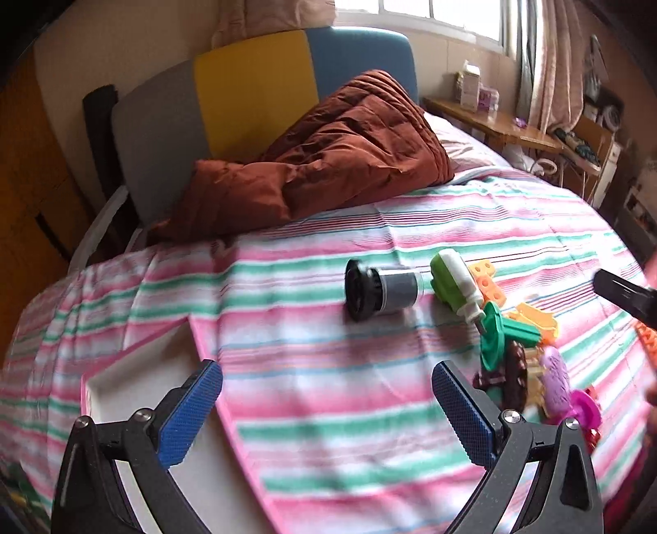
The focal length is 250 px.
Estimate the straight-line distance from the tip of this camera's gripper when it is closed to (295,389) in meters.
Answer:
0.09

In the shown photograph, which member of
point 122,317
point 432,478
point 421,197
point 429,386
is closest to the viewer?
point 432,478

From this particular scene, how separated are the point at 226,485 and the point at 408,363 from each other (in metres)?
0.19

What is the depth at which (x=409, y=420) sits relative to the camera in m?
0.17

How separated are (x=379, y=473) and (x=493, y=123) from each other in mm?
1081

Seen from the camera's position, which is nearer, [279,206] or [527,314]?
[527,314]

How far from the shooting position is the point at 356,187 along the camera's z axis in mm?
325

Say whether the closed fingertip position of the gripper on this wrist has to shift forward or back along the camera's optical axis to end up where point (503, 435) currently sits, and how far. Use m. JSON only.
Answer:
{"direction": "back", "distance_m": 0.076}

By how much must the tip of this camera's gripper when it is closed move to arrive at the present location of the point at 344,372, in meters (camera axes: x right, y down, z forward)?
(0.016, 0.038, 0.076)

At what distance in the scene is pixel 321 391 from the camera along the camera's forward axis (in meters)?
0.20

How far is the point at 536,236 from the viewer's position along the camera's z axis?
0.30 metres

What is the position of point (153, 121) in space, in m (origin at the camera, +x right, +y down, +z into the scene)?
(-0.575, -0.553, 0.555)

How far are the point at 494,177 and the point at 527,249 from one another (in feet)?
0.70

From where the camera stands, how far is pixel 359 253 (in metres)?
0.29

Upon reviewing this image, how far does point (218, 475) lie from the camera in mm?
149

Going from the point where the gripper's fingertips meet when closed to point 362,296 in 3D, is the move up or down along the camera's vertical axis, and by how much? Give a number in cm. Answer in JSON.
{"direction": "up", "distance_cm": 2.7}

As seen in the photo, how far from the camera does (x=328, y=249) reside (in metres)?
0.30

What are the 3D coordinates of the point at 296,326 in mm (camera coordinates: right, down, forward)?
(-28, 37, 237)

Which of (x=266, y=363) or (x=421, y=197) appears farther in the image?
(x=421, y=197)

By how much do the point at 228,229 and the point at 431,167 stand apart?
332 millimetres

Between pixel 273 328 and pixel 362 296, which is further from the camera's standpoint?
pixel 273 328

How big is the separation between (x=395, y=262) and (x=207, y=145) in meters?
0.75

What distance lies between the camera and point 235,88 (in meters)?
0.56

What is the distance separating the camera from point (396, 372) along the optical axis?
0.665 feet

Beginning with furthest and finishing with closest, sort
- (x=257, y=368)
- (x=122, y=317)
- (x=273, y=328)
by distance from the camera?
(x=122, y=317) → (x=273, y=328) → (x=257, y=368)

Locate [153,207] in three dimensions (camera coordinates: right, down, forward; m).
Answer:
(-0.647, -0.299, 0.751)

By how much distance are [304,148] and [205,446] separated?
1.500 feet
